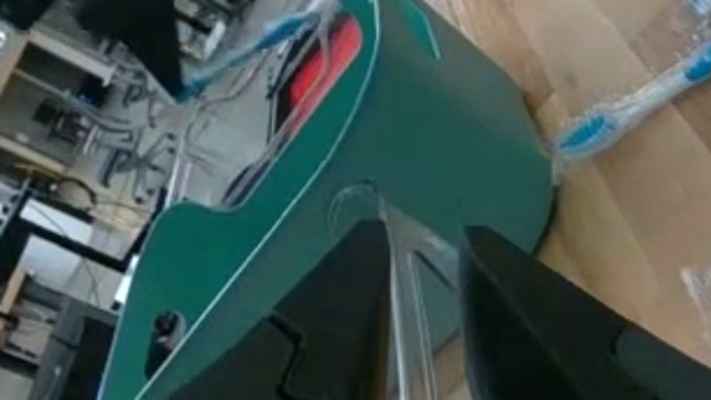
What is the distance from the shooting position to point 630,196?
312 millimetres

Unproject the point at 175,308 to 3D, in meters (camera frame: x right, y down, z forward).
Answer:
(-0.120, 0.071, 0.509)

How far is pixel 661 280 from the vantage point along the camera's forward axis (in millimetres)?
280

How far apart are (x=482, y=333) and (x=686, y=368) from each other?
29 mm

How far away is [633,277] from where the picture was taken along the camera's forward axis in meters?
0.29

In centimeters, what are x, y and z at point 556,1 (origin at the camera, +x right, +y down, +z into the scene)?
(11.8, -11.7, 43.3)

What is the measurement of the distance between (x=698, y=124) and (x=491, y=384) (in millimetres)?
243

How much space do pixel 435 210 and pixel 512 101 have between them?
0.332 ft

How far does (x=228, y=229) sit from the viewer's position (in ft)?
1.75

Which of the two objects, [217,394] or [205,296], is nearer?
[217,394]

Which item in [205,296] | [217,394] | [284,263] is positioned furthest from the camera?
[205,296]

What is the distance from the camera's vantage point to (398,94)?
0.30 meters

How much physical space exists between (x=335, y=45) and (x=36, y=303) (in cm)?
325.9

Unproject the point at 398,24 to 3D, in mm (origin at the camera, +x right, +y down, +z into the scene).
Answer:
(19, -76, 320)

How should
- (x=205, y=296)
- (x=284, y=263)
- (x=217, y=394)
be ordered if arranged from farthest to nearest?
(x=205, y=296) > (x=284, y=263) > (x=217, y=394)

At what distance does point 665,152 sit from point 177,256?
0.33m

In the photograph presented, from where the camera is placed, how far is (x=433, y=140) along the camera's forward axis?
306mm

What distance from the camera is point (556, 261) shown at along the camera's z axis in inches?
13.23

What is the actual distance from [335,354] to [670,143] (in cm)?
27.2

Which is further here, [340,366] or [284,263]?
[284,263]

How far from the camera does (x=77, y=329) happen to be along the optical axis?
136.41 inches

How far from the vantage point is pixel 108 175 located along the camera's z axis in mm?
4233
